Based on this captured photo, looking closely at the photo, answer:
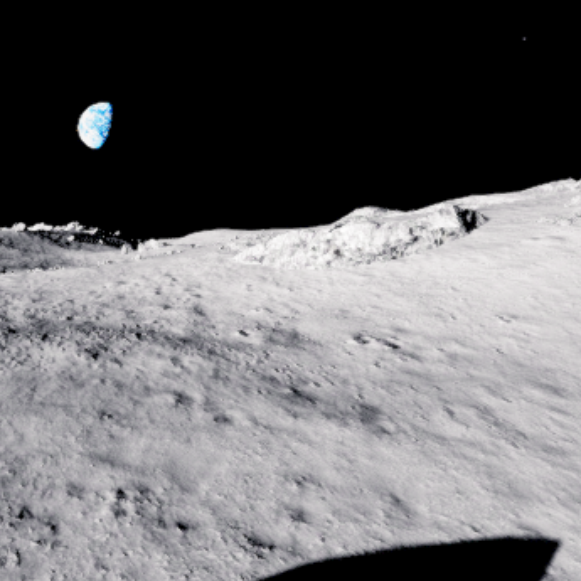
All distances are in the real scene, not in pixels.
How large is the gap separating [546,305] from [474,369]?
702cm

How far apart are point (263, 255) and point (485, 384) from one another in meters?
21.0

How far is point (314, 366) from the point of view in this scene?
1758 centimetres

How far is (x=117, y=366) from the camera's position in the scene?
16.9 meters

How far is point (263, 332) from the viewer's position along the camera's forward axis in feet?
69.7

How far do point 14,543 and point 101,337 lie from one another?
40.1 feet

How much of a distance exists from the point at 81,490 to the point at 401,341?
1289cm

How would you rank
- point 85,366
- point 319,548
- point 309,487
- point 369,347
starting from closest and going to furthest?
point 319,548
point 309,487
point 85,366
point 369,347

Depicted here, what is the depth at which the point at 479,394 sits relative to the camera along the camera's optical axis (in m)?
15.8

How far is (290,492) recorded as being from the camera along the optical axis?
1063 centimetres

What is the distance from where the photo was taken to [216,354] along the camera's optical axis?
60.3 feet

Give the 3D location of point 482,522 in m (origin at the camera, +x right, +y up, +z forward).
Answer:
(3.39, -4.14, 10.18)

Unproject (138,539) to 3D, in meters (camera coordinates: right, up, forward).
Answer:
(-2.51, -4.06, 8.86)

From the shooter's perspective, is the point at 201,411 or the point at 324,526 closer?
the point at 324,526

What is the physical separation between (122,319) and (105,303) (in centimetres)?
455

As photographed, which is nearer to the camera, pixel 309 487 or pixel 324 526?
pixel 324 526

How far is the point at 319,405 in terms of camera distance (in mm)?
14739

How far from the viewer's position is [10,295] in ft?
103

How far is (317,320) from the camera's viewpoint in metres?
22.7

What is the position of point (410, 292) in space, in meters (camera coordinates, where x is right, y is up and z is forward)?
(5.56, -0.04, 26.07)

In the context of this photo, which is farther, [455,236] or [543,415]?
[455,236]

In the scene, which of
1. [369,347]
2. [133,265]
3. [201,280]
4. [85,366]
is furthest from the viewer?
[133,265]

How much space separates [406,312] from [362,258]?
8814 millimetres
